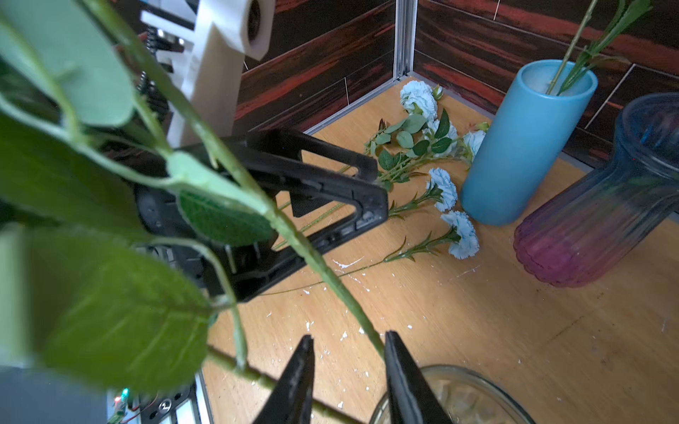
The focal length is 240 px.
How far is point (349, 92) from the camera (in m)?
0.674
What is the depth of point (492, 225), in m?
0.401
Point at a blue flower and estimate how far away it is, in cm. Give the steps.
Location: (463, 249)
Endpoints: (456, 211), (466, 258)
Size in pixels = √((466 - 456)² + (258 - 211)²) = 48 px
Real size ≈ 6.9 cm
Depth = focal length × real size / size in pixels = 240 × 6.9 / 48 = 34.5 cm
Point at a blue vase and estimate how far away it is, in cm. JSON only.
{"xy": [536, 118], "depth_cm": 26.6}
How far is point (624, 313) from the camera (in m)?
0.310
